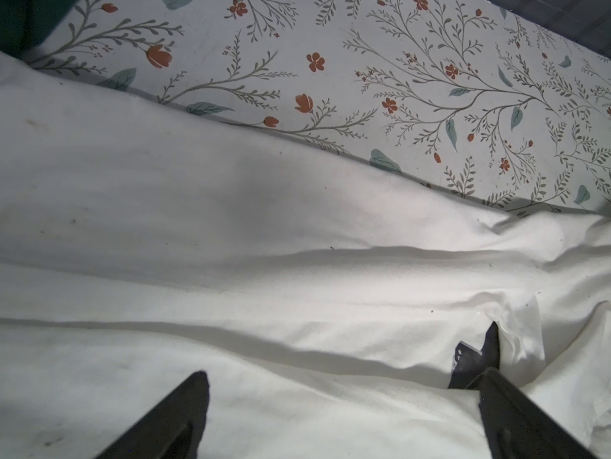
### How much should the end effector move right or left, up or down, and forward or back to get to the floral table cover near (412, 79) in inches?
right 2.8, then up 3.6, then forward 9.4

